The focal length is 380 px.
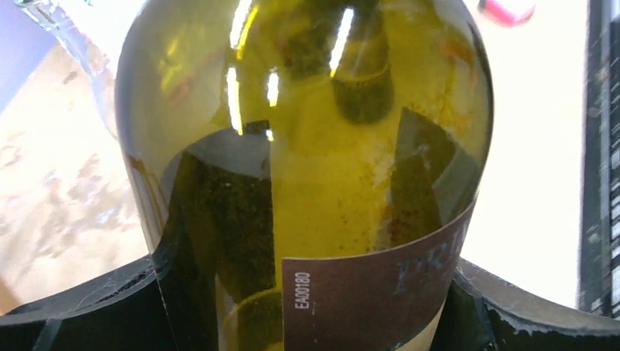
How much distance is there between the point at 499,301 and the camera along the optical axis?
0.077 m

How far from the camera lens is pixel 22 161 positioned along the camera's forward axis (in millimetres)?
481

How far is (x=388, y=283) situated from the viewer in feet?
0.196

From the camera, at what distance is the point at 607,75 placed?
14.30 inches

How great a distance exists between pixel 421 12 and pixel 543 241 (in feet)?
1.057

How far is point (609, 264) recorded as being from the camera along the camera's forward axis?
0.293 meters

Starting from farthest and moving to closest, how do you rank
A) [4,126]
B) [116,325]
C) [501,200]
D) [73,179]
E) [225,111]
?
[4,126] → [73,179] → [501,200] → [116,325] → [225,111]

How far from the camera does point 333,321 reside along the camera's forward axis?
0.201ft

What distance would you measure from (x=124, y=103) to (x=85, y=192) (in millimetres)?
435

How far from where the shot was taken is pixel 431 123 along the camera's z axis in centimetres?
5.9

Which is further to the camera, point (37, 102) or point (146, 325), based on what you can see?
point (37, 102)

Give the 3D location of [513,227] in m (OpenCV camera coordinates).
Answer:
(0.180, 0.046, 0.324)

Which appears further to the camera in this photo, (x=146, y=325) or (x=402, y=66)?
(x=146, y=325)

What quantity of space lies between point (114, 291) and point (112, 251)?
35.6cm

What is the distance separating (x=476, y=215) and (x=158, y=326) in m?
0.303

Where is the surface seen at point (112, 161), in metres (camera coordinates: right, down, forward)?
(-0.231, -0.016, 0.450)

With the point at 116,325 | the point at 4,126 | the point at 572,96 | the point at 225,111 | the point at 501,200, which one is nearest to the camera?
the point at 225,111

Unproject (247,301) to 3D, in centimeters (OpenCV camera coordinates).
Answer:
(-1.0, 2.1, 6.3)

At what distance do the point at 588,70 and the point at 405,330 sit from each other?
0.431 m

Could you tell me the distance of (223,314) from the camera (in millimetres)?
66

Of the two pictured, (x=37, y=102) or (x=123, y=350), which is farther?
(x=37, y=102)

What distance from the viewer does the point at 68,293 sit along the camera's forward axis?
0.284ft

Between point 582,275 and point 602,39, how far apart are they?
0.260m
